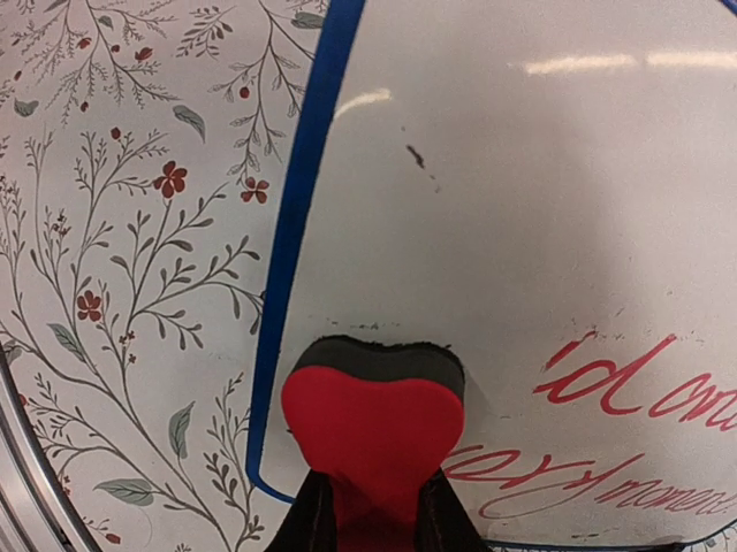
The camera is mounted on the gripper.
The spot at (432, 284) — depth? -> 7.6 centimeters
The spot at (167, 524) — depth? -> 14.6 centimeters
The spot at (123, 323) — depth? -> 16.2 centimeters
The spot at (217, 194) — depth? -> 18.3 centimeters
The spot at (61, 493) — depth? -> 13.6 centimeters
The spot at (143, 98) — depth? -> 18.5 centimeters
